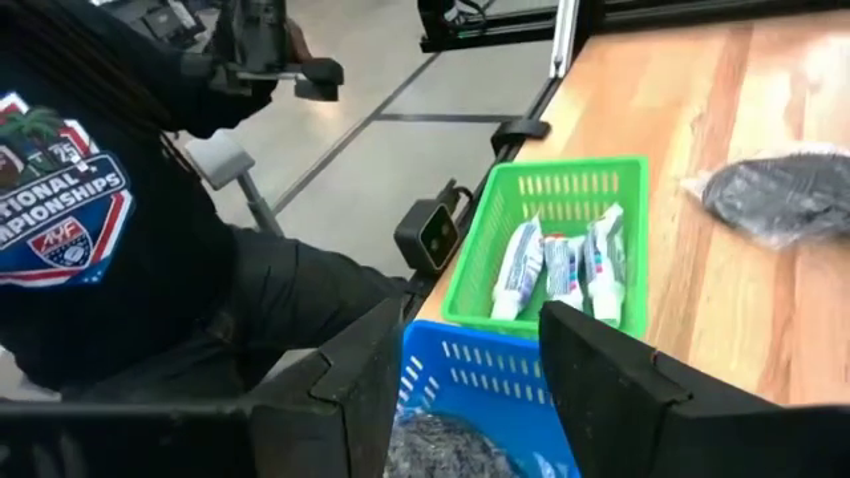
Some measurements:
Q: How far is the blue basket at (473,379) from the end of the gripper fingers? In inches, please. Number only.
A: 6.7
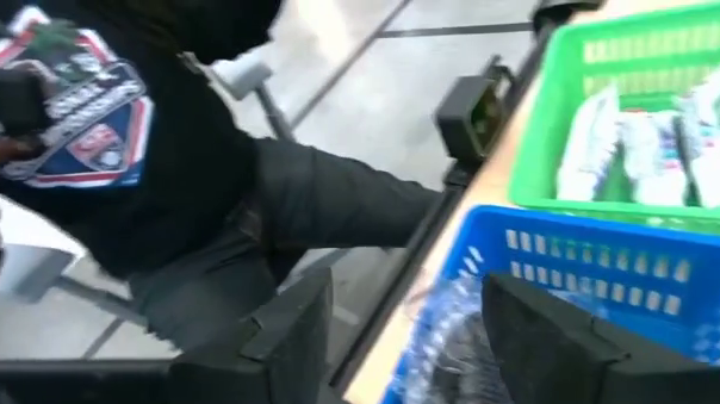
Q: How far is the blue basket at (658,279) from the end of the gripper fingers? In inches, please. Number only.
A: 5.0
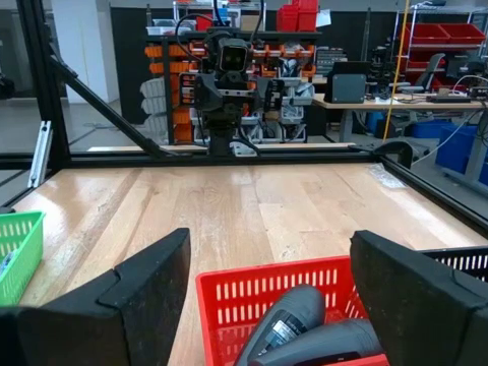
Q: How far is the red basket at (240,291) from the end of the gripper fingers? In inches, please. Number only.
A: 7.9
